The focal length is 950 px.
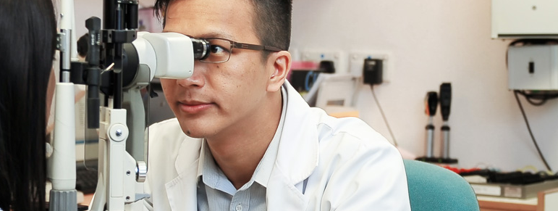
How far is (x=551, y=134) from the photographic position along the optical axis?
280 cm

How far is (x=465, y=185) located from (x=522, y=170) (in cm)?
148

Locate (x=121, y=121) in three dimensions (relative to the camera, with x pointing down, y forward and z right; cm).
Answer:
(2, 102, -16)

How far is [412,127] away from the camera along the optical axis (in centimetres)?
313

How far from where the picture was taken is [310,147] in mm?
1449

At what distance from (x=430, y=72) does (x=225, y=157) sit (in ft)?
5.50

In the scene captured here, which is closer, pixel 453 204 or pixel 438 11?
pixel 453 204

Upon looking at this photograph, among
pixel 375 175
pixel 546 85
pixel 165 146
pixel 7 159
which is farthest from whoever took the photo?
pixel 546 85

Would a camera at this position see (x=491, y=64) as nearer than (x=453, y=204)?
No

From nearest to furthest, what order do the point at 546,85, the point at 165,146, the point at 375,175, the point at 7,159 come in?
the point at 7,159, the point at 375,175, the point at 165,146, the point at 546,85

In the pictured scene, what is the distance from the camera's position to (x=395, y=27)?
3135mm

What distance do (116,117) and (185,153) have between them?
55 cm

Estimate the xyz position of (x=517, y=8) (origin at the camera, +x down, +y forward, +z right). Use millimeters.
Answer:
(-271, 2582, 659)

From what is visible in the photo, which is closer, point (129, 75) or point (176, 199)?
point (129, 75)

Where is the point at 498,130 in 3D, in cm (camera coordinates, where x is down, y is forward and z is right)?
(8, 291, 68)

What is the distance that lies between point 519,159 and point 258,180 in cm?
164

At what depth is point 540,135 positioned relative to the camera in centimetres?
282

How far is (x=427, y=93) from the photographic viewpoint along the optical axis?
306 centimetres

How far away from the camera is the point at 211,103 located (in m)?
1.39

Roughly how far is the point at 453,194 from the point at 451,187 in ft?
0.04

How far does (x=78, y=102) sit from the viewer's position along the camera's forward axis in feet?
4.71

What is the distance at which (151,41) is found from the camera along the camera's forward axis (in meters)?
1.07

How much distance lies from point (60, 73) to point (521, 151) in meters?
2.11
